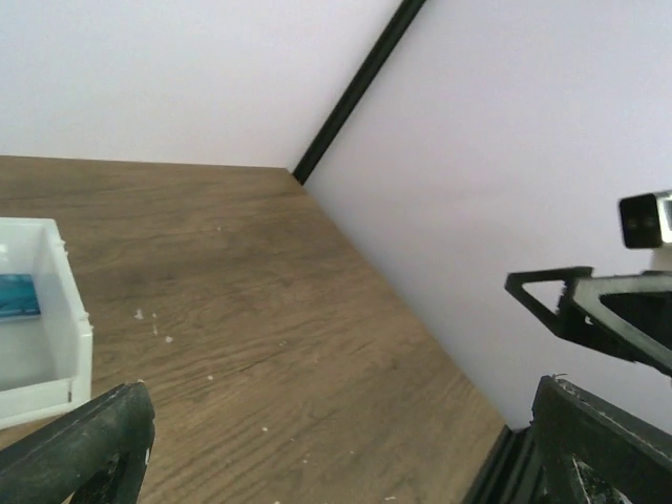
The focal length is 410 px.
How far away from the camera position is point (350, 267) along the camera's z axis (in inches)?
32.21

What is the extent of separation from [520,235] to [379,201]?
301 mm

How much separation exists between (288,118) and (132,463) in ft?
2.717

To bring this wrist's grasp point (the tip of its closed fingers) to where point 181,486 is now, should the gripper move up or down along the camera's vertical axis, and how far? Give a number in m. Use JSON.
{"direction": "down", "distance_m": 0.178}

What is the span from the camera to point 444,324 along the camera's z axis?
84.6cm

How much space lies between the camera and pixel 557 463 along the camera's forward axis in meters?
0.085

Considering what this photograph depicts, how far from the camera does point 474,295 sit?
0.806 metres

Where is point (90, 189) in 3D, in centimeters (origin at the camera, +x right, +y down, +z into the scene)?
(-35.3, -9.3, 57.6)

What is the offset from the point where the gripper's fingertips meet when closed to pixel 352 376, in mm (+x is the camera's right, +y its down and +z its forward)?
(17, 143, 510)

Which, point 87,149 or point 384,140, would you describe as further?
point 384,140

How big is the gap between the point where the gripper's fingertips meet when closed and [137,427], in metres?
0.045

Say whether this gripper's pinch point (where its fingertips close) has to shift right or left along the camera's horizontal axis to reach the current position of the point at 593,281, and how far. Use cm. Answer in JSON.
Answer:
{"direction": "right", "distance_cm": 15.6}

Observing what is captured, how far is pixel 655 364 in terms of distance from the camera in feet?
0.791

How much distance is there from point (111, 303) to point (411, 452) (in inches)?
16.96

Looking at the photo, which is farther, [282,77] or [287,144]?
[287,144]

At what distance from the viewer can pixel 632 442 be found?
6.3cm

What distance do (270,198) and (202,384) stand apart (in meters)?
0.458

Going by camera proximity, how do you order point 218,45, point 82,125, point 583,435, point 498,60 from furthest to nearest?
point 498,60, point 218,45, point 82,125, point 583,435

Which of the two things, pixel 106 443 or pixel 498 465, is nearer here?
pixel 106 443

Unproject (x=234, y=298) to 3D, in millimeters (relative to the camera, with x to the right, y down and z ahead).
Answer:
(-149, 61, 582)

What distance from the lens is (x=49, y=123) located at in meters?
0.543

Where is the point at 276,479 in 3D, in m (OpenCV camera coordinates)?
(-0.067, 0.237, 0.432)

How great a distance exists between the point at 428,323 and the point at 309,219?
0.332m

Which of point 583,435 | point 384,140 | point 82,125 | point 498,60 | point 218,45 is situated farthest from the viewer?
point 384,140

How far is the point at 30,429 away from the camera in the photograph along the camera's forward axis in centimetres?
34.3

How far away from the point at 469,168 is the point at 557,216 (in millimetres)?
179

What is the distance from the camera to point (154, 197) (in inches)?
25.23
